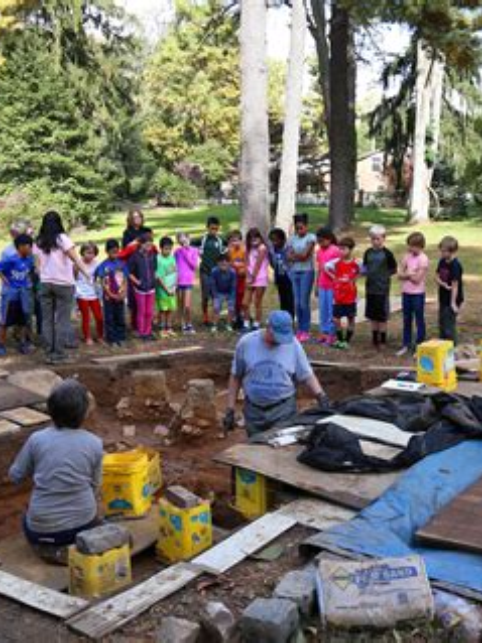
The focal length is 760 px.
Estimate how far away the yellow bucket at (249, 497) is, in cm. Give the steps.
Edge pixels: (250, 470), (250, 520)
True span ≈ 33.8 cm
Span in pixels = 520 - 470 = 50 px
Distance from the camera = focal length * true span / span in pixels = 760 * 33.8 / 50 = 513.8 cm
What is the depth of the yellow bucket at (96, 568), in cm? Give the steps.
Edge pixels: (68, 572), (132, 572)
True span ≈ 33.3 cm
Span in pixels = 132 - 68 = 64 px
Distance from the camera = focal length * true span / span in pixels = 760 * 33.3 / 64 = 395.4 cm
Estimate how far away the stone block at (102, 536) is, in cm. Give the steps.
Edge pixels: (75, 547), (128, 529)
True span ≈ 29.8 cm
Span in pixels = sqrt((128 - 75)^2 + (547 - 529)^2) = 56 px
Distance from the camera = focal length * true span / span in pixels = 760 * 29.8 / 56 = 404.4 cm
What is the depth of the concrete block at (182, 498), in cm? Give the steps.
Edge pixels: (167, 486), (197, 506)
True span ≈ 22.0 cm
Span in pixels = sqrt((197 - 167)^2 + (506 - 486)^2) = 36 px
Distance from the camera = focal length * true span / span in pixels = 760 * 22.0 / 36 = 464.4 cm
